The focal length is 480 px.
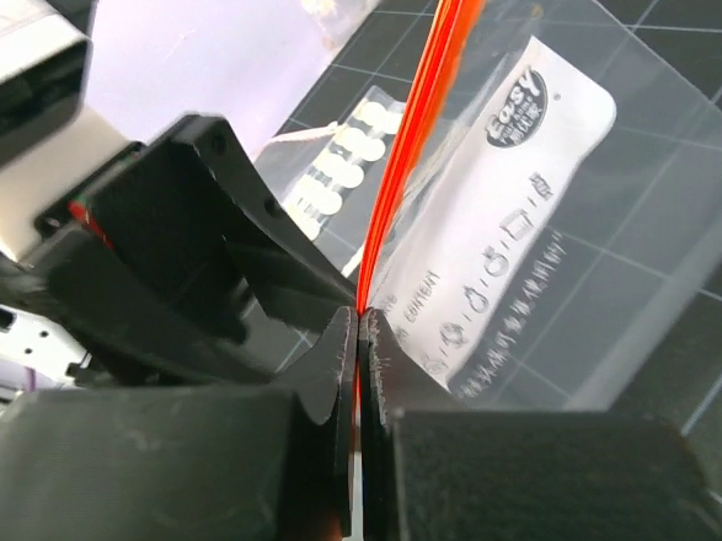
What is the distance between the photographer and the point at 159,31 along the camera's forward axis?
64.1cm

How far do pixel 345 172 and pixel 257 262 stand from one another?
1.342ft

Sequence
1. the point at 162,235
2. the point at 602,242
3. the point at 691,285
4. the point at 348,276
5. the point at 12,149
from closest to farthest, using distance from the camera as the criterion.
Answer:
the point at 12,149 < the point at 162,235 < the point at 691,285 < the point at 602,242 < the point at 348,276

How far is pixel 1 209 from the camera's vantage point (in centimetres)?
14.1

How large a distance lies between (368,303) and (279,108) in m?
0.698

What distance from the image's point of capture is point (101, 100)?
0.640 m

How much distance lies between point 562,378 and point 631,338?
5.4 cm

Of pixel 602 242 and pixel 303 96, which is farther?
pixel 303 96

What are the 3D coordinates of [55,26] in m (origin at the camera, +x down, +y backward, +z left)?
(-0.066, -0.129, 0.082)

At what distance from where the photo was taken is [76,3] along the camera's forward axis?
0.141m

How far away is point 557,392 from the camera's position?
0.330 metres

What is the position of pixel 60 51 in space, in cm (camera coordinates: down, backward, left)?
(-5.9, -12.7, 8.0)

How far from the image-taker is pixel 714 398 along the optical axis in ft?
0.936

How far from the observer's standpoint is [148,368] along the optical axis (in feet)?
0.572

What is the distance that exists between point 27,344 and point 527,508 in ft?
1.614

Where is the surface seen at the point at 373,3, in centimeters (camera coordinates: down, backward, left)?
(-40.7, -72.2, -1.9)

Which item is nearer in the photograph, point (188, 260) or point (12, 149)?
point (12, 149)

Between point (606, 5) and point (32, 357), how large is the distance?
635 mm

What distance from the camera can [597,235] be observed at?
1.198ft

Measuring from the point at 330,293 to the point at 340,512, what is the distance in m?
0.125

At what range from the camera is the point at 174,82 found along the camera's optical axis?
67.9 centimetres

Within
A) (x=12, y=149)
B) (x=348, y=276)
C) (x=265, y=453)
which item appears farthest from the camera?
(x=348, y=276)

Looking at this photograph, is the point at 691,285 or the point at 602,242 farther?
the point at 602,242
